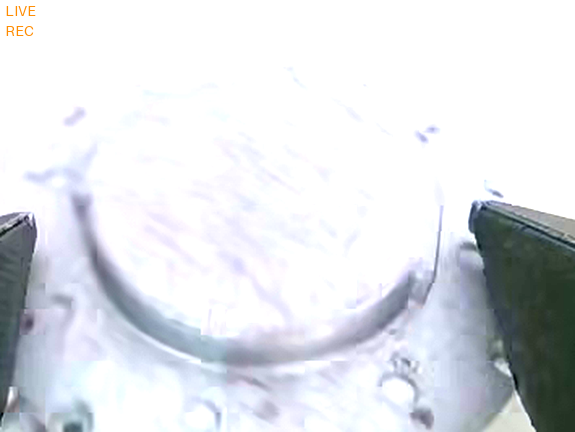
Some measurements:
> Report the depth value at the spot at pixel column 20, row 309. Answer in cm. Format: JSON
{"estimate_cm": 8.7}
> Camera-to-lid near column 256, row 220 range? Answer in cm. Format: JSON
{"estimate_cm": 9.8}
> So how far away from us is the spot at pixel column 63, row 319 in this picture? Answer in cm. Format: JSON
{"estimate_cm": 9.1}
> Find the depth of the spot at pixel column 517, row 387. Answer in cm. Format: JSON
{"estimate_cm": 9.0}
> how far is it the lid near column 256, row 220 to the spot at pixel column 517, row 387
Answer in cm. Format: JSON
{"estimate_cm": 4.2}
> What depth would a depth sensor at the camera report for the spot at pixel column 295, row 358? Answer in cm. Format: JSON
{"estimate_cm": 8.9}
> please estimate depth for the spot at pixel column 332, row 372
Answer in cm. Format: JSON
{"estimate_cm": 8.9}
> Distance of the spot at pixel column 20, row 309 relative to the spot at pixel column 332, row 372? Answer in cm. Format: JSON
{"estimate_cm": 4.4}
